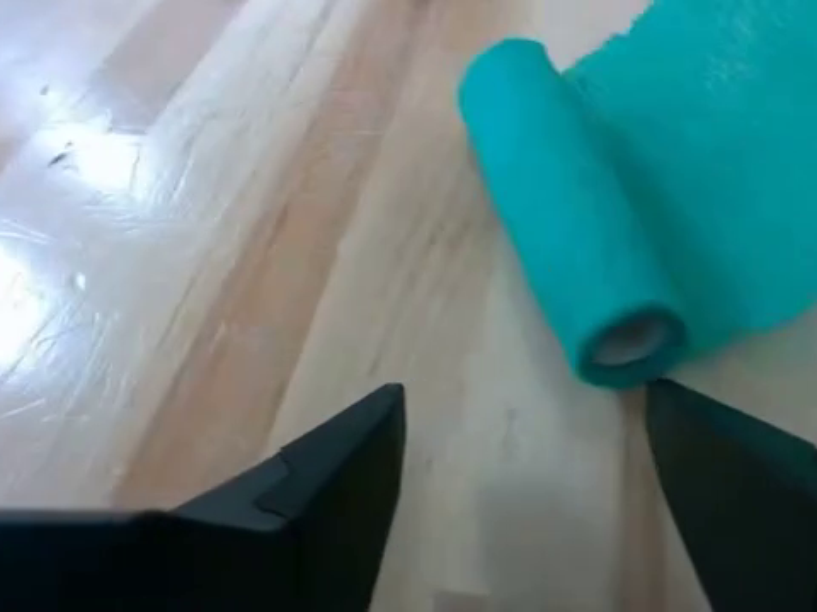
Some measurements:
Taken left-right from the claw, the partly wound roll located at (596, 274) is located 1.5 centimetres right.
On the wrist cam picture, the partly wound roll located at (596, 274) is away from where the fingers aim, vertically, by 2.5 centimetres up.
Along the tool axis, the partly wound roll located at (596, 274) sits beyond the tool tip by 0.7 centimetres.
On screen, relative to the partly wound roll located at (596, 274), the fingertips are lower.
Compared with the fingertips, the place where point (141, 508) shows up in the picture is lower.
